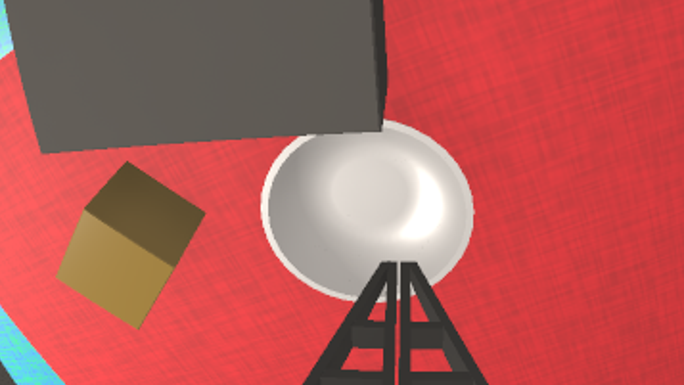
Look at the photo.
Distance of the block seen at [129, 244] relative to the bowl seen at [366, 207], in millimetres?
104
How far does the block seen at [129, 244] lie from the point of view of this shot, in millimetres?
237
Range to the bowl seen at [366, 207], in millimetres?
265
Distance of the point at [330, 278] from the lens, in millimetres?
265
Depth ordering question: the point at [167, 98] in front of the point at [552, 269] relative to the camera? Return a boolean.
true
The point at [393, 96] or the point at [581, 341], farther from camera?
point at [581, 341]
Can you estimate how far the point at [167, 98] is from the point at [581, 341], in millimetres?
240
